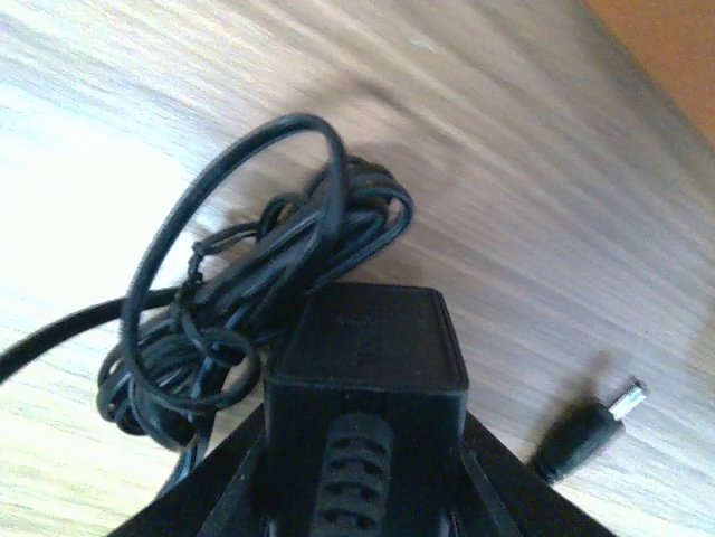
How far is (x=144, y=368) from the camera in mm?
73

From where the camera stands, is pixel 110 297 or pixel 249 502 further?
pixel 110 297

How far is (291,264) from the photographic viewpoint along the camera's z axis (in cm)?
7.1

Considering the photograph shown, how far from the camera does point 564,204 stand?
81mm

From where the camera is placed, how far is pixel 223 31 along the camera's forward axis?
0.067 m

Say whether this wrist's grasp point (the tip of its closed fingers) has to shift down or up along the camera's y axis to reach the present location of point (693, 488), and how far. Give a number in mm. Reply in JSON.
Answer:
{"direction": "down", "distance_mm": 23}

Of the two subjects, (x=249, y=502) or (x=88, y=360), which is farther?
(x=88, y=360)

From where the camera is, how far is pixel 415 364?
62 millimetres

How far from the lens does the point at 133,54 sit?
0.068 metres

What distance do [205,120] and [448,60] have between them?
41 millimetres

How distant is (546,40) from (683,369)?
0.253ft

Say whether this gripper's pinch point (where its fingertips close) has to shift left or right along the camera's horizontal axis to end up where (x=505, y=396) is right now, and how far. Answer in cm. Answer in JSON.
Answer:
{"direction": "right", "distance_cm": 3.2}

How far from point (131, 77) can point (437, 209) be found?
0.181 feet

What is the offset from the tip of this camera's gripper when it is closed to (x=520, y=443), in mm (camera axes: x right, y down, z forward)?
(37, 8, 6)

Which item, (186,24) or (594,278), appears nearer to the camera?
(186,24)

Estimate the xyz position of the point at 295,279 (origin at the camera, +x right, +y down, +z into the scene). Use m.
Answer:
(-0.010, 0.001, 0.072)

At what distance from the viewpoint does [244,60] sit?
0.226 ft

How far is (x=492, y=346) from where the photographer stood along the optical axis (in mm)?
91

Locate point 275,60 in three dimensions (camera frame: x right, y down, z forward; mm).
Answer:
(-13, -33, 69)

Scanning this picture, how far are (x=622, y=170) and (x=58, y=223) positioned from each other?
0.334 feet

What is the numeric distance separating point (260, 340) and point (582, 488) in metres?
0.090

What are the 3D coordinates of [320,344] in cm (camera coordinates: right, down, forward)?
(-0.6, 1.1, 6.5)

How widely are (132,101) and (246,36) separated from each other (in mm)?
21

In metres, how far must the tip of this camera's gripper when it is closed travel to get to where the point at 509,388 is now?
0.033

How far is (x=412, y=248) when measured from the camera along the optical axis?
82 mm
